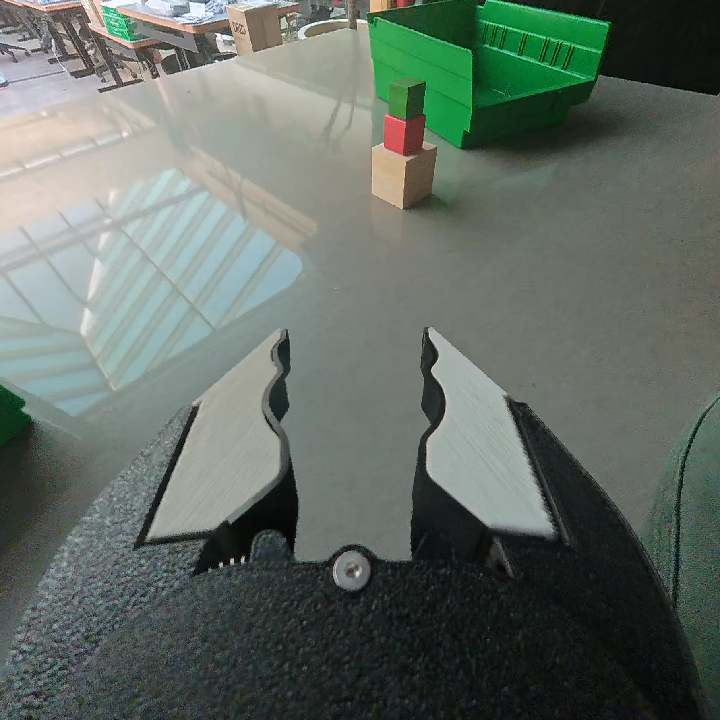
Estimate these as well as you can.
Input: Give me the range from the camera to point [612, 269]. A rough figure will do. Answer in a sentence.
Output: The camera sees point [612, 269] at a depth of 30 centimeters.
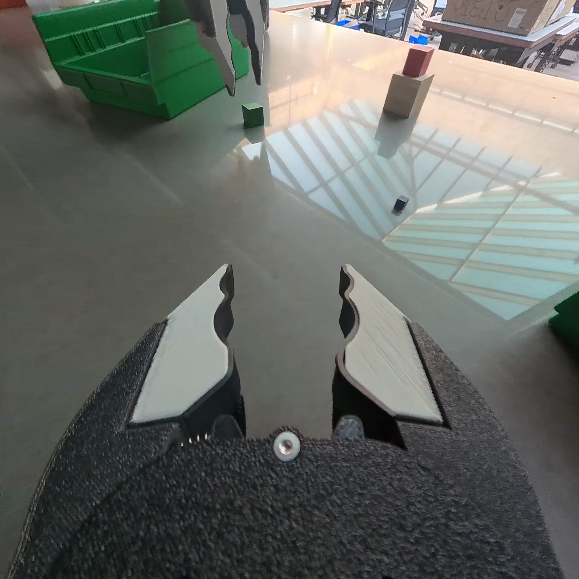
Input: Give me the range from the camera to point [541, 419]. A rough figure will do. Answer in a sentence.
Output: The camera sees point [541, 419] at a depth of 16 centimeters.
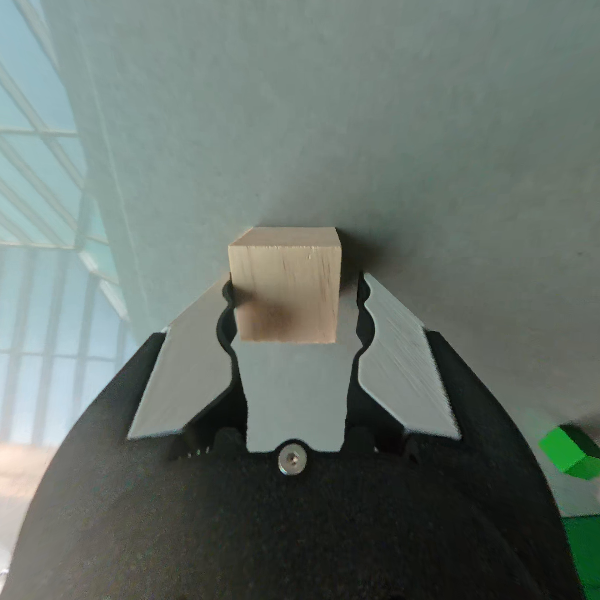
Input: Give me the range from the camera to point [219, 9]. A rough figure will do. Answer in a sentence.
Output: The camera sees point [219, 9] at a depth of 11 centimeters.
